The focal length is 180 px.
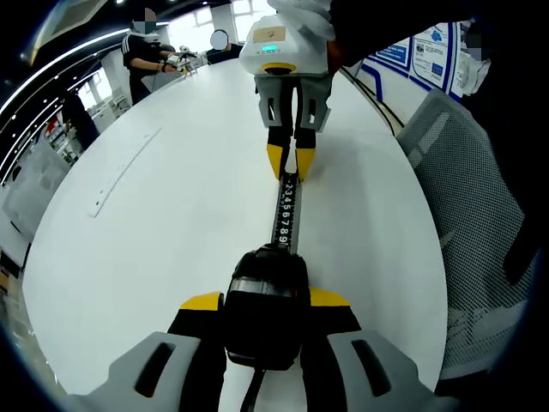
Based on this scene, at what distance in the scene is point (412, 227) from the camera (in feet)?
0.597

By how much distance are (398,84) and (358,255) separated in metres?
2.843

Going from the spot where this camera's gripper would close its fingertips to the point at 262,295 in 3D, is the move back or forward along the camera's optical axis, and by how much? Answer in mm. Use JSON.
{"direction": "back", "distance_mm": 40}

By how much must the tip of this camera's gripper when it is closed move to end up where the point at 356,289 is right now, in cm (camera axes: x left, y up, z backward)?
(-8.1, -2.1, -3.6)

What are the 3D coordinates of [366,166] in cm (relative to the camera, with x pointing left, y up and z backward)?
(-15.1, 6.8, -25.1)

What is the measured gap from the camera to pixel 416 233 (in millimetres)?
176

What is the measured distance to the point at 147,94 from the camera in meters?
0.899

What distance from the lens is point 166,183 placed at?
0.263 metres

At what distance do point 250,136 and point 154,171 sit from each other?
194 mm

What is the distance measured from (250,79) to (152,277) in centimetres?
76.7

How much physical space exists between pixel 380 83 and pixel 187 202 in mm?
3272

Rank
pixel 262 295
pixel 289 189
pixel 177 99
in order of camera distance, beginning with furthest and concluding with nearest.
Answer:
pixel 177 99 → pixel 289 189 → pixel 262 295

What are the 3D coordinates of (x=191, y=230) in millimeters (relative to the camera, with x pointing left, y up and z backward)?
(96, -26, -207)

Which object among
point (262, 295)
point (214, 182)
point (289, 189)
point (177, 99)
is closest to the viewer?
point (262, 295)

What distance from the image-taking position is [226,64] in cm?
107.1

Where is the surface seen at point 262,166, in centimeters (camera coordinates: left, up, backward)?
(1.1, 6.4, -26.2)

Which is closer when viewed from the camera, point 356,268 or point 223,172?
point 356,268

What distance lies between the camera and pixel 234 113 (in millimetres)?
391

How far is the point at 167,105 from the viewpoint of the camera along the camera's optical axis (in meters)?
0.553

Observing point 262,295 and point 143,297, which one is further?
point 143,297

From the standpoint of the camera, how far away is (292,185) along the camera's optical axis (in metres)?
0.222

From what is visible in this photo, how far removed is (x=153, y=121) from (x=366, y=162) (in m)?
0.629

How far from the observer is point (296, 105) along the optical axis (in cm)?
39.5

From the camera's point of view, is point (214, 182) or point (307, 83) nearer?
point (307, 83)

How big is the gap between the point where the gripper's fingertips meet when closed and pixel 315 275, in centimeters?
6.5

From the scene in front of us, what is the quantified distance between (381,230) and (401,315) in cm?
10.3

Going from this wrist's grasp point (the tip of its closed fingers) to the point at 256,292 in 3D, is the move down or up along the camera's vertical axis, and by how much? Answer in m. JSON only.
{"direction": "up", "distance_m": 0.021}
